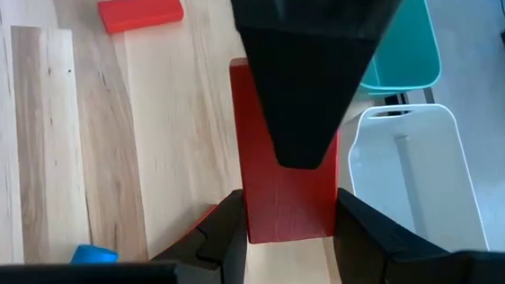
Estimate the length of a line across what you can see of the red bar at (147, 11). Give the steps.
Actual span ≈ 7.7 cm
Opposite edges: (101, 18), (181, 7)
Apparent span = √((181 - 101)² + (18 - 7)²) = 81 px
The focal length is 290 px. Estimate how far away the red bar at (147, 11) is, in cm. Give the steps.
Depth = focal length × actual span / apparent span = 290 × 7.7 / 81 = 27.6 cm
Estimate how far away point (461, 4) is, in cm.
216.3
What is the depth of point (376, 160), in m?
0.380
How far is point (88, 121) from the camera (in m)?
0.257
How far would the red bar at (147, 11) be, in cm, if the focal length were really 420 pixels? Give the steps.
Depth = focal length × actual span / apparent span = 420 × 7.7 / 81 = 39.9 cm
